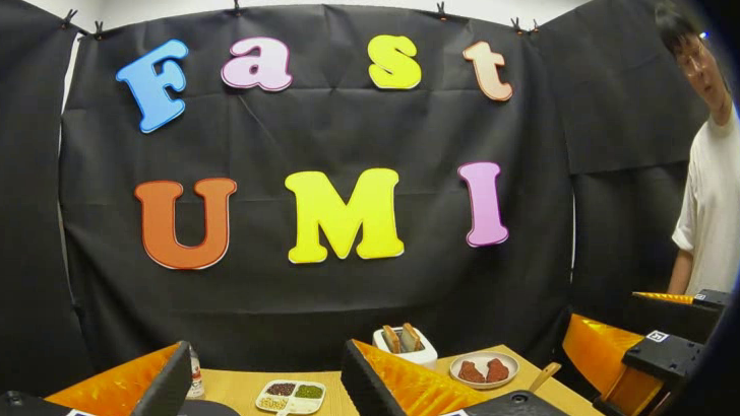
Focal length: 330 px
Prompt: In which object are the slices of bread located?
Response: The slices of bread are in the white toaster.

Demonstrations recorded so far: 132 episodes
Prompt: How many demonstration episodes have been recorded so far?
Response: 132 episodes

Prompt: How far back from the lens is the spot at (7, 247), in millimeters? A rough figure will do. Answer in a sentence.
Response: Along the camera's viewing axis, the spot at (7, 247) is 433 mm out.

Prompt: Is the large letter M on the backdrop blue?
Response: No, the letter M is yellow.

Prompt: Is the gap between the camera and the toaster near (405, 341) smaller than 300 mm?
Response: no

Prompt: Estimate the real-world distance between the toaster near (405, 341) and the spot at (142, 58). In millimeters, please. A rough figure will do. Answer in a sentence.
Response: From the toaster near (405, 341) to the spot at (142, 58) it is 1224 mm.

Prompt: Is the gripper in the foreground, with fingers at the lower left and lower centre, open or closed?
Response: The gripper is open.

